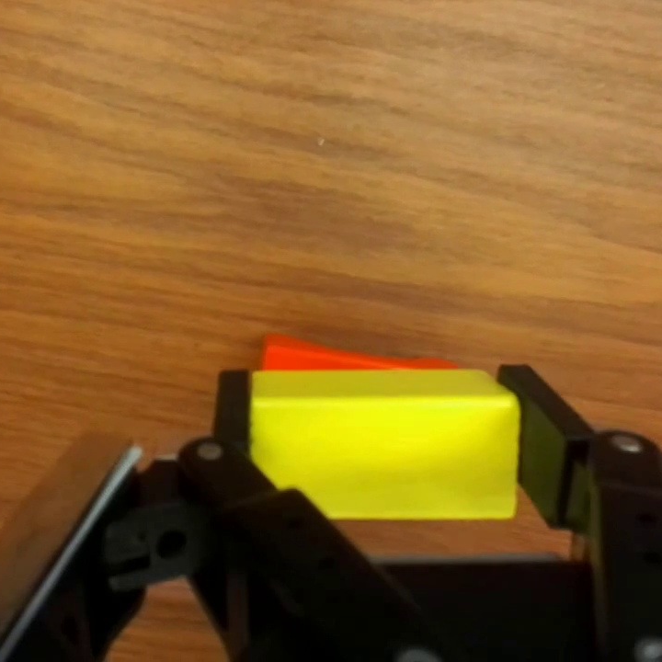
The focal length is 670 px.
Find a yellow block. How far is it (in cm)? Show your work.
Pixel: (391, 442)
Edges: (384, 370), (384, 519)
Size in pixels = 519 - 370 = 149 px
Physical size: about 3.4 cm
Depth = focal length * physical size / size in pixels = 670 * 3.4 / 149 = 15.3 cm
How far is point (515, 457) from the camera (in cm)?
14.8
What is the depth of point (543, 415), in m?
0.136
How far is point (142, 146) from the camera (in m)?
0.220
